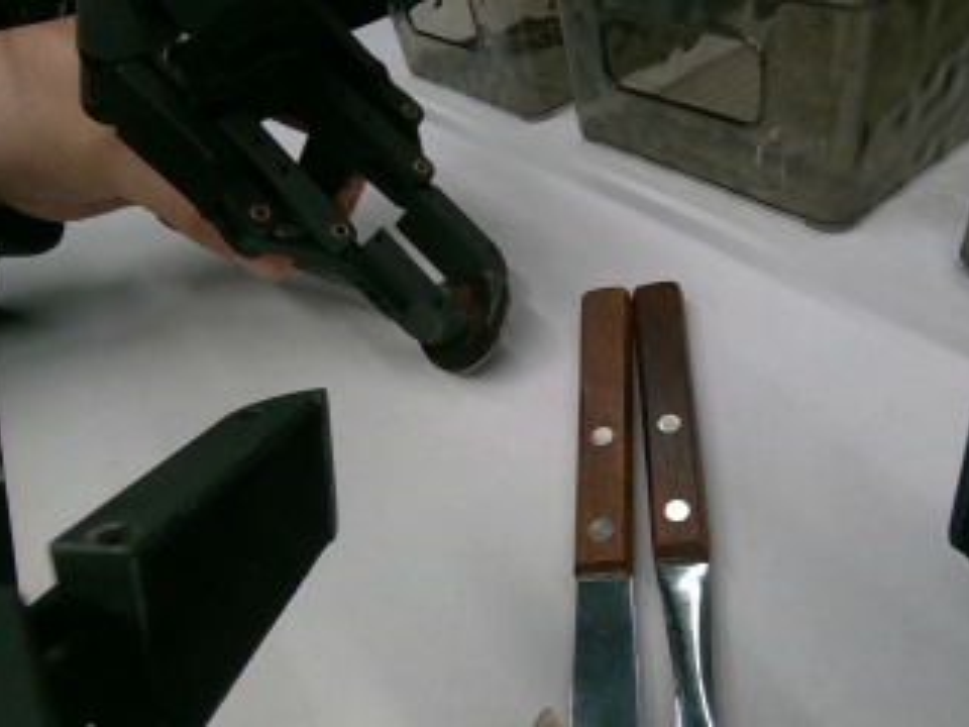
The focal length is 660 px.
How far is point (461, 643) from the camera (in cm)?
15.0
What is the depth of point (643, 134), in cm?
28.0
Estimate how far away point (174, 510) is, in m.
0.06
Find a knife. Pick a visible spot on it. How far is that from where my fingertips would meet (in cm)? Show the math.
Where the fingertips would meet: pixel (627, 402), depth ≈ 11.2 cm
Knife: pixel (676, 483), depth ≈ 15.9 cm
Ahead = object depth − fingertip depth = 15.9 − 11.2 = 4.7 cm
Right of the fingertips ≈ 1.6 cm
Down from the fingertips ≈ 2.2 cm
Straight-line distance = √(ahead² + right² + down²) = √(4.7² + 1.6² + 2.2²) = 5.4 cm
